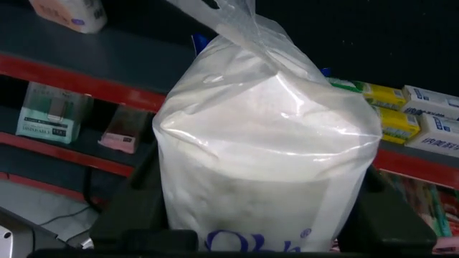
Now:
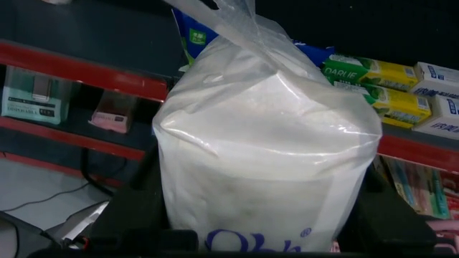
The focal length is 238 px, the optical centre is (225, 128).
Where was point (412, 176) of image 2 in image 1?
[412, 201]
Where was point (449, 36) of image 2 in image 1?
[432, 66]
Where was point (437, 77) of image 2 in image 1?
[423, 98]
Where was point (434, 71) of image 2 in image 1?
[419, 93]
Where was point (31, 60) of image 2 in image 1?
[59, 79]
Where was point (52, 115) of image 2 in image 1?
[64, 134]
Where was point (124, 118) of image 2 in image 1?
[132, 139]
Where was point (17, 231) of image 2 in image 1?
[34, 234]
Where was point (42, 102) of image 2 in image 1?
[56, 122]
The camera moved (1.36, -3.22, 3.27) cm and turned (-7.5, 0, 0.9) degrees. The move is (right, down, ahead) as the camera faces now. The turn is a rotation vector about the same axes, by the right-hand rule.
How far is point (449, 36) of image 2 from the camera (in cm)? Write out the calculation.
Match in image 1: (432, 66)
Lens distortion: small
Without the rotation = (432, 66) rotated by (7.5, 0, -0.9) degrees = (440, 28)
Shift in x = 440 - 449 = -9 px, too small to triangulate
Estimated depth ≈ 49.7 cm
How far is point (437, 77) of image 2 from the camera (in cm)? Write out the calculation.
Match in image 1: (423, 98)
Lens distortion: small
Without the rotation = (423, 98) rotated by (7.5, 0, -0.9) degrees = (427, 62)
Shift in y = 62 - 77 = -15 px
Pixels from centre = 62 - 128 = -66 px
Depth = (focal length × move down - pixels from centre × move ahead) / shift = (238 × (-3.22) - (-66) × 3.27) / (-15) = (-766.36 - (-215.82)) / (-15) = -550.54 / (-15) = 36.7 cm
